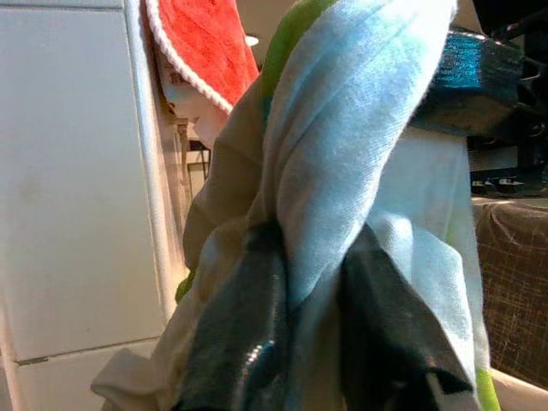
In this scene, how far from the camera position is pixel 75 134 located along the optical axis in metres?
0.29

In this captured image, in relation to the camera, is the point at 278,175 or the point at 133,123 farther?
the point at 133,123

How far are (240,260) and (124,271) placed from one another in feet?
0.96

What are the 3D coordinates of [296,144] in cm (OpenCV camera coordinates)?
(0.4, -1.2, 7.0)

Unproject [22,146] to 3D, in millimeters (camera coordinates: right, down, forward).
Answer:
(-209, -48, 283)

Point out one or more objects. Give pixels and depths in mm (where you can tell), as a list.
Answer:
- cloth (359,153): 67 mm
- red towel (206,43)

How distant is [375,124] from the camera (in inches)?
2.62

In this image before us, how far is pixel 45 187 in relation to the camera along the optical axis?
29.2 centimetres

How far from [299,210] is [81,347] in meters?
0.34

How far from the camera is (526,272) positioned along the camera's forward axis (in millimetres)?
575

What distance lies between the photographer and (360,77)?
0.215ft

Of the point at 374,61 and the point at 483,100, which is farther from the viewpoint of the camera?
the point at 483,100

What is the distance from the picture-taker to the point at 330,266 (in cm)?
7.1

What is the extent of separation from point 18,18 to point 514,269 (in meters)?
0.73

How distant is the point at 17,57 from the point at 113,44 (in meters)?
0.07

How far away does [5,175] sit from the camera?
0.28 m

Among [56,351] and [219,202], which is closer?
[219,202]

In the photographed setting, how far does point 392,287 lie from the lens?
0.07 m
